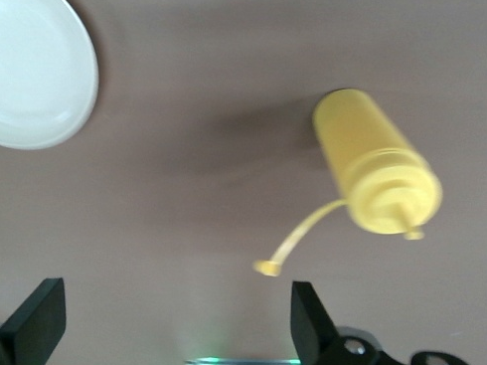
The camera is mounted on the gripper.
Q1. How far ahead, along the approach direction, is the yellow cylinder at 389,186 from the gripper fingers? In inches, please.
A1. Approx. 4.1 inches.

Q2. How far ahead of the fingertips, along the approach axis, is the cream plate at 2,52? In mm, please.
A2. Approx. 270 millimeters.

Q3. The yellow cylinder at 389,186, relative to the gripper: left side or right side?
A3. Right.

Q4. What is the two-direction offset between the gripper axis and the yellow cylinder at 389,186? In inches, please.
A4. Right 5.4 inches, up 0.8 inches.

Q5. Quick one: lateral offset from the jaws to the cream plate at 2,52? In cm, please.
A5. Left 20.9 centimeters.

